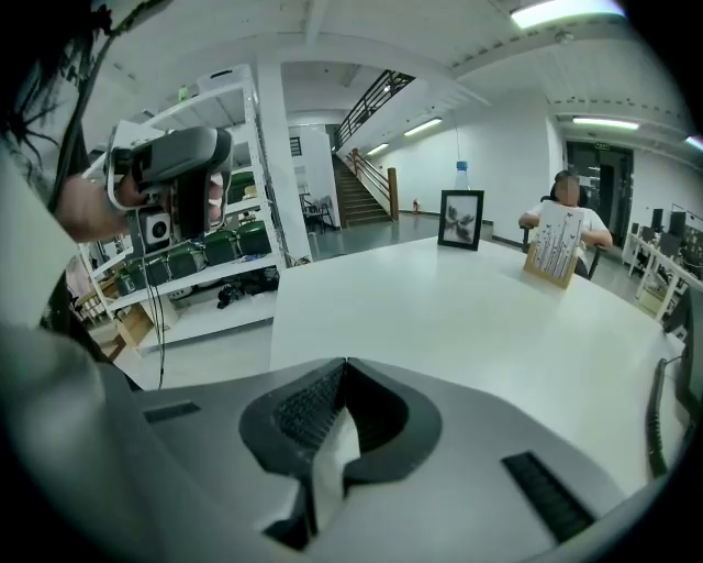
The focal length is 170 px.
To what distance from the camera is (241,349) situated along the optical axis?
1.127 meters

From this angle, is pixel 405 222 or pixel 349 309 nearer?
pixel 349 309

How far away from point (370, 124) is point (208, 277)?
520.9cm

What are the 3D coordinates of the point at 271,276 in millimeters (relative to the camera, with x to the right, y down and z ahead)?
(-872, -30, 1776)

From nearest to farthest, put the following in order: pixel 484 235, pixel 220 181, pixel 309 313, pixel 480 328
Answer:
pixel 220 181, pixel 480 328, pixel 309 313, pixel 484 235

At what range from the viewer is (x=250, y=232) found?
1.161m

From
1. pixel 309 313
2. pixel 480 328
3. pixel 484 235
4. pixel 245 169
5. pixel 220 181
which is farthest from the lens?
pixel 484 235

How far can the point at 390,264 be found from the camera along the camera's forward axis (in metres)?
0.371

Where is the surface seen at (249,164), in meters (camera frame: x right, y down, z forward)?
(-0.929, -1.076, 1.235)

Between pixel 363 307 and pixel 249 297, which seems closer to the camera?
pixel 363 307

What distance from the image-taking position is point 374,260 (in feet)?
1.326

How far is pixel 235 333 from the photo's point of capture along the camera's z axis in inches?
49.65

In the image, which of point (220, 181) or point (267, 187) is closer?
point (220, 181)

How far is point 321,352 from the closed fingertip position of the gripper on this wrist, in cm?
8.1

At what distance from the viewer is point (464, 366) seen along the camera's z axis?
5.32 inches

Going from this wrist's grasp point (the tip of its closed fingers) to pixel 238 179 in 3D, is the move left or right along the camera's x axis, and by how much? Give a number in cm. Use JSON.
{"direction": "left", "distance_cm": 81.6}

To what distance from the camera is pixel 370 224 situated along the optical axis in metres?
3.867

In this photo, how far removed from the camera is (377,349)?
174 millimetres

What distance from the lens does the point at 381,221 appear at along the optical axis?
407.5cm

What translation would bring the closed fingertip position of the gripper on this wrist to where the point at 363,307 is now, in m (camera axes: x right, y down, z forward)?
(0.028, -0.011, 0.139)

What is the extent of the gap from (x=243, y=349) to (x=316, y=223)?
357.8 centimetres

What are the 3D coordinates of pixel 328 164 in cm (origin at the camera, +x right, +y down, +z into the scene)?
(-41.7, -237.8, 302.8)

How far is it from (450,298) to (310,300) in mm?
227

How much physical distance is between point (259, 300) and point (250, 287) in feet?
0.716

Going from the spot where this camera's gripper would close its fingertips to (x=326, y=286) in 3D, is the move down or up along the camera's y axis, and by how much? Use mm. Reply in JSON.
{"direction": "up", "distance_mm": 39}

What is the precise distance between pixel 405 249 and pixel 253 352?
1280mm

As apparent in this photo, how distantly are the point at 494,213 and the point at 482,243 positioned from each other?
3640 millimetres
